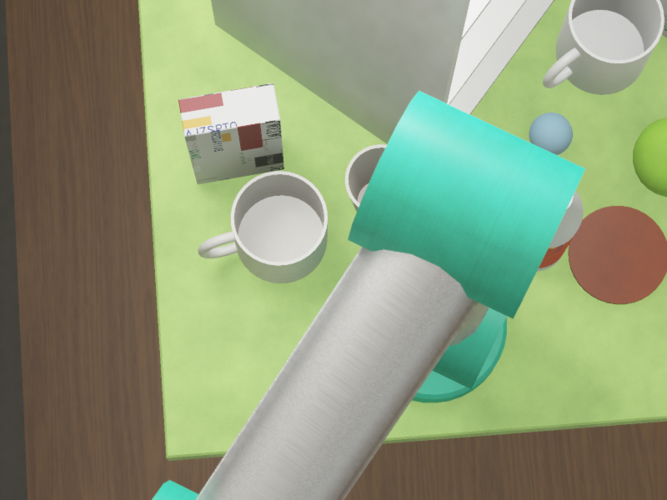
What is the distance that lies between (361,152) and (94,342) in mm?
841

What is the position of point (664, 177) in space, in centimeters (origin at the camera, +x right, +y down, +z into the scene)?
(31.7, -7.0, 178.1)

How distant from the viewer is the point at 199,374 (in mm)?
1799

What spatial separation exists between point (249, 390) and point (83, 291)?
75.7 cm

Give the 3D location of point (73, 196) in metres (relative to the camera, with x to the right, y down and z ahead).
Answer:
(-0.354, -0.073, 2.533)

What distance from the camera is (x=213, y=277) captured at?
5.971ft

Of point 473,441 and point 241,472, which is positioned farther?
point 473,441

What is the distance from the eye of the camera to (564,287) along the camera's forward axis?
182.0cm

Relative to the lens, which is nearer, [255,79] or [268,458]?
[268,458]

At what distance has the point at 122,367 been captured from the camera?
248.3 cm

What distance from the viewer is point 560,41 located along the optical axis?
1.83 m

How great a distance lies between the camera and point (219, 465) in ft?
4.17

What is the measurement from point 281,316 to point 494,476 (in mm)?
733

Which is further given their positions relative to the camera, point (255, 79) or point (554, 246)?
point (255, 79)

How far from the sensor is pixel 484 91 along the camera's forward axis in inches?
72.97

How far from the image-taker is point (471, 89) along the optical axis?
6.082 feet

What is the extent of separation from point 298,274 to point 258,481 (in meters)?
0.58

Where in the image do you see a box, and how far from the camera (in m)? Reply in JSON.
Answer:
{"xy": [233, 133], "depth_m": 1.688}
